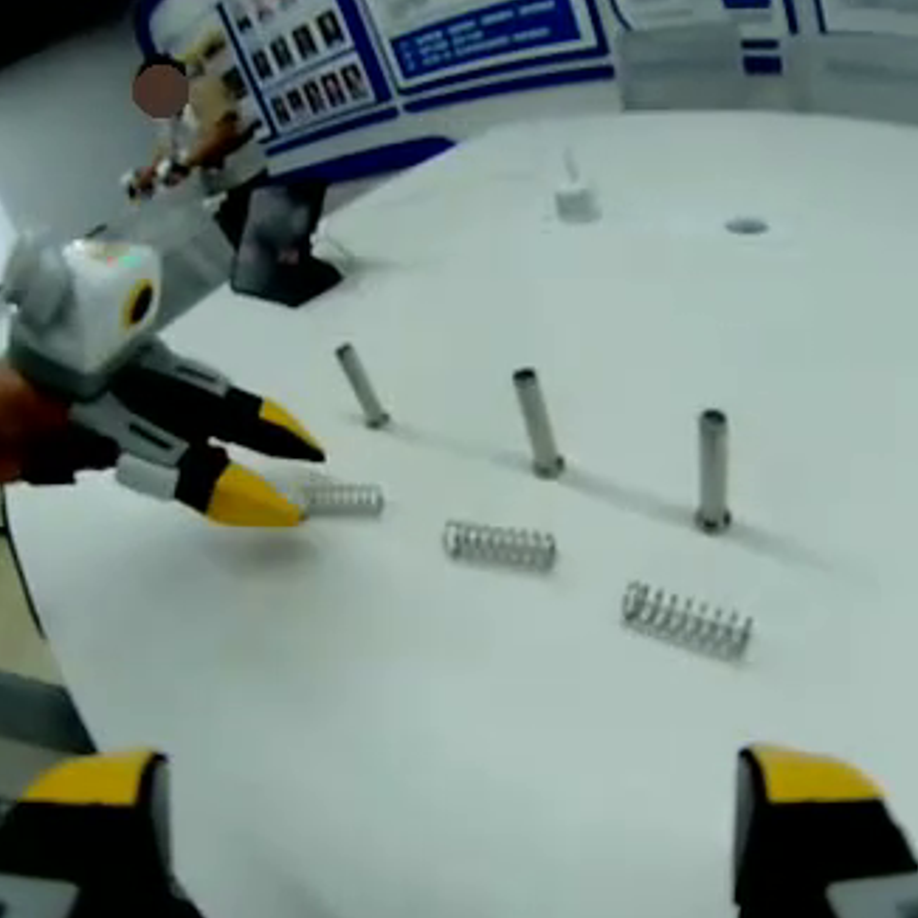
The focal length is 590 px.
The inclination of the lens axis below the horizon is 38°.
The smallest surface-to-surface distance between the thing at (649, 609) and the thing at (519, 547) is 4.0 centimeters.
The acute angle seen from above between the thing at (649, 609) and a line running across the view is 36°.
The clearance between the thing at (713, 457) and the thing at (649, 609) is 3.7 centimeters.
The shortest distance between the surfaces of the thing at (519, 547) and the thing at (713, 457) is 6.2 centimeters.
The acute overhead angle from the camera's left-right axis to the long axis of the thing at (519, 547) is 23°.
